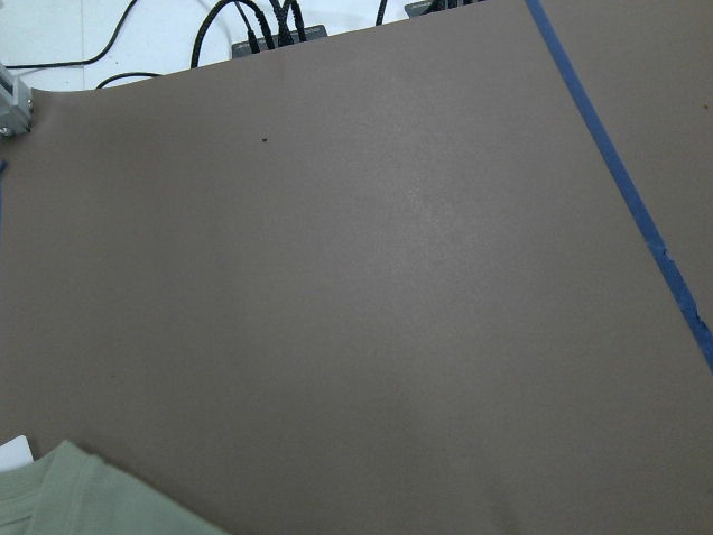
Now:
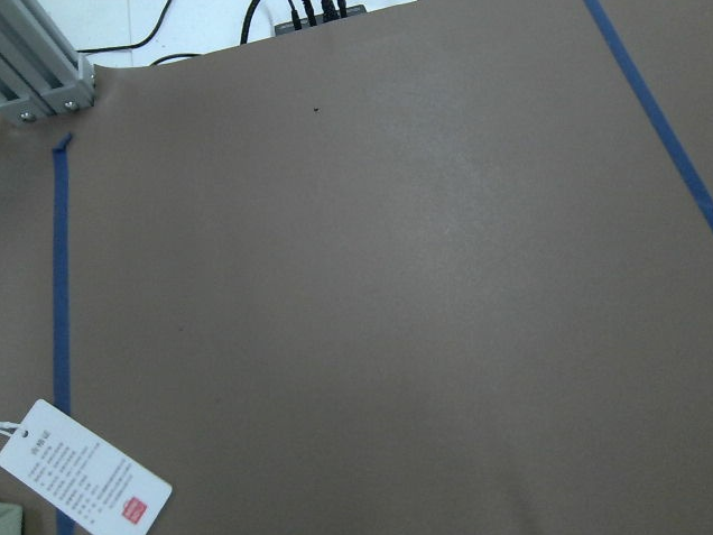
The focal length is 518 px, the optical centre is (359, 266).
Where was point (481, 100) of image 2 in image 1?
[434, 133]
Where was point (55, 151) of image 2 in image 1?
out of view
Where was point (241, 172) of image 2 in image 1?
[184, 204]
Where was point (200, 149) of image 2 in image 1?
[141, 180]
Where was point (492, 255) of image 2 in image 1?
[441, 296]
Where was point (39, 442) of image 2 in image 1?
out of view
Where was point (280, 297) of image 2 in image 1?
[220, 341]
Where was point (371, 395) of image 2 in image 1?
[312, 447]
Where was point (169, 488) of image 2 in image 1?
out of view
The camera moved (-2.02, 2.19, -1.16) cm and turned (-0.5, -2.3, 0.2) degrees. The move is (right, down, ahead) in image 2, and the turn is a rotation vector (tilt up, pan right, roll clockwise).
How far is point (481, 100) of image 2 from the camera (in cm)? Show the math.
In image 1: (434, 133)
Lens distortion: small
Corrected for the turn = (434, 133) rotated by (0.5, 2.3, -0.2) degrees = (455, 127)
Disparity in y = 127 - 100 = 27 px
Pixels from centre = 127 - 266 = -139 px
Depth = (focal length × move down - pixels from centre × move ahead) / disparity = (518 × 2.19 - (-139) × (-1.16)) / 27 = (1134.42 - 161.24) / 27 = 973.18 / 27 = 36.0 cm
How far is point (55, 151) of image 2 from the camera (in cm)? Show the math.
In image 1: out of view, so can't triangulate
Depth by eye ≈ 37.4 cm
